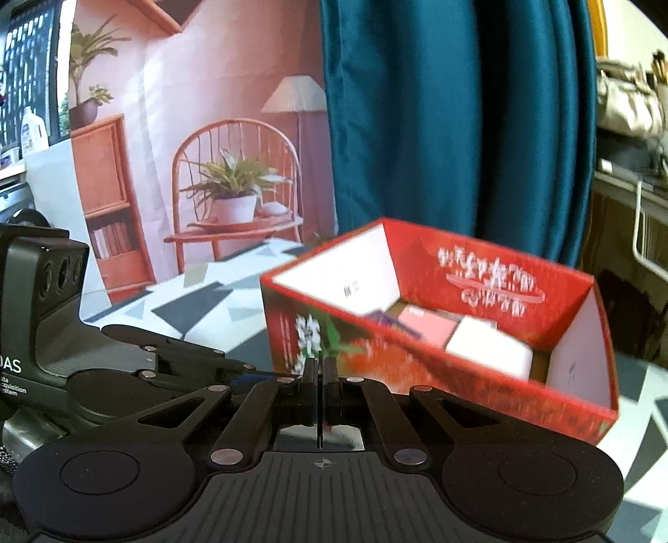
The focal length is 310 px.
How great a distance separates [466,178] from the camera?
0.391 meters

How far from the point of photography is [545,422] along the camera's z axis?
14.2cm

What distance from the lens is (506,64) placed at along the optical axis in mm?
285

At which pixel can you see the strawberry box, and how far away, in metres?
[438, 375], 0.187 metres

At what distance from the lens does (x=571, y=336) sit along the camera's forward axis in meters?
0.265

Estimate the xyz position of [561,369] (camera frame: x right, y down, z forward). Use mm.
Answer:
(258, 83, 251)

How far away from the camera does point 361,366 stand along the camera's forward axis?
0.757 ft

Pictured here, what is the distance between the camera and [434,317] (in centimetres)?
39.3

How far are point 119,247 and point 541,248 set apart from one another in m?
1.120

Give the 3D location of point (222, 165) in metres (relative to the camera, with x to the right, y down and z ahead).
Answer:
(-0.299, -0.388, 0.873)

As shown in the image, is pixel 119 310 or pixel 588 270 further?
pixel 588 270

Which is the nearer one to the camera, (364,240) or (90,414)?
(90,414)

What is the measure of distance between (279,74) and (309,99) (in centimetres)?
12.5

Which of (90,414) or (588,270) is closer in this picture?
(90,414)

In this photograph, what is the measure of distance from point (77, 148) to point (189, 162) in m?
0.405

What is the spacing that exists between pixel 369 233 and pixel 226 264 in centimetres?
33.9

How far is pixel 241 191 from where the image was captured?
926 mm

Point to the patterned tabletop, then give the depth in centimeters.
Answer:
(234,301), 48.9 centimeters

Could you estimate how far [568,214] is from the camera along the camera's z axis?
36.3cm
